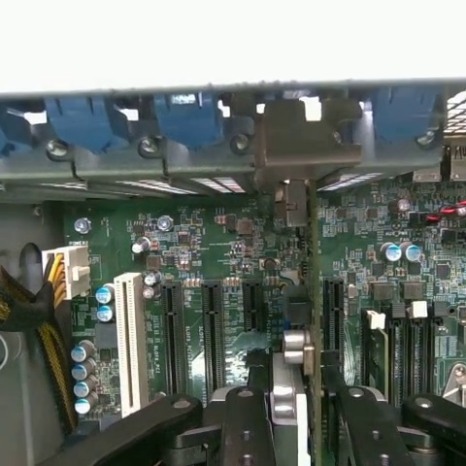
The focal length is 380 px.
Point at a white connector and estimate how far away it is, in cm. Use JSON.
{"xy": [74, 254], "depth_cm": 17.8}
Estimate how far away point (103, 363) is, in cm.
19.6
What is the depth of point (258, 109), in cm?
8.4
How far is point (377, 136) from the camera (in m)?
0.083
